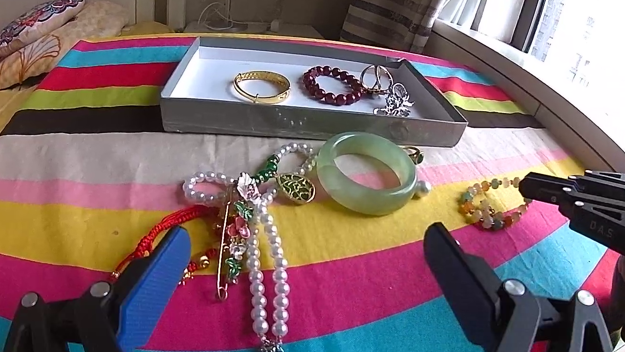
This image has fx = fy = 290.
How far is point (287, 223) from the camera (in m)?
0.182
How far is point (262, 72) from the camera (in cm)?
32.4
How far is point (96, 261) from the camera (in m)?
0.127
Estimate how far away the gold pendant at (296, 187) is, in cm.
19.3
